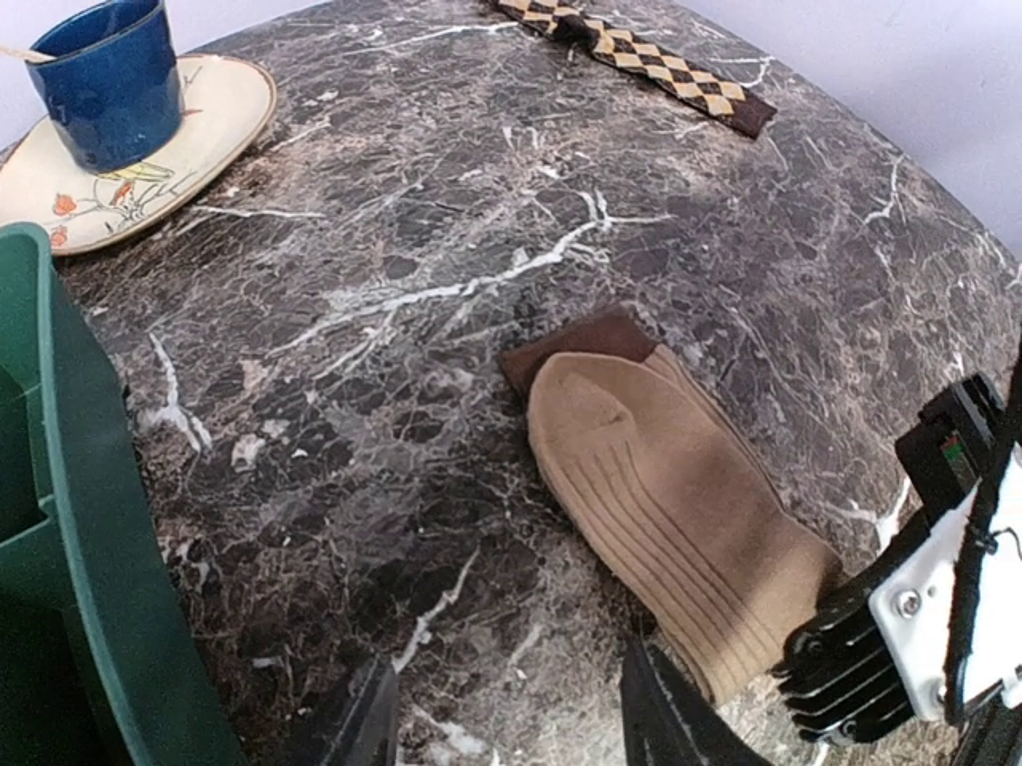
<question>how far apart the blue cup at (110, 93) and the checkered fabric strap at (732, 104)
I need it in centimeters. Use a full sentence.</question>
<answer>The estimated distance from the checkered fabric strap at (732, 104) to the blue cup at (110, 93) is 43.4 centimeters.</answer>
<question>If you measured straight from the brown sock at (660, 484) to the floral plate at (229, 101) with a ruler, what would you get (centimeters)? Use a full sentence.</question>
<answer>The vector from the brown sock at (660, 484) to the floral plate at (229, 101) has a length of 33.6 centimeters.</answer>
